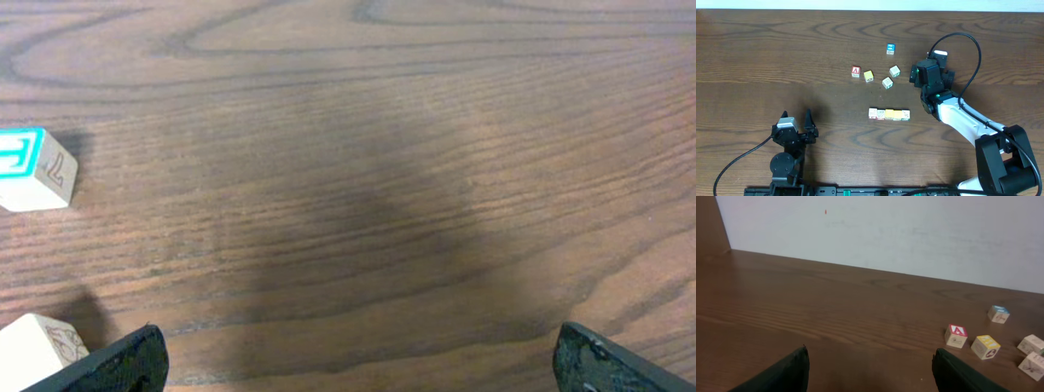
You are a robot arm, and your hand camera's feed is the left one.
the blue-faced cube near 18,169 forward offset from the jaw tips along the gripper's axis: 10.2 cm.
EE vertical move in image to aim at the blue-faced cube near 18,169: Up.
the blue-faced cube near 18,169 left or right of hand: Left.
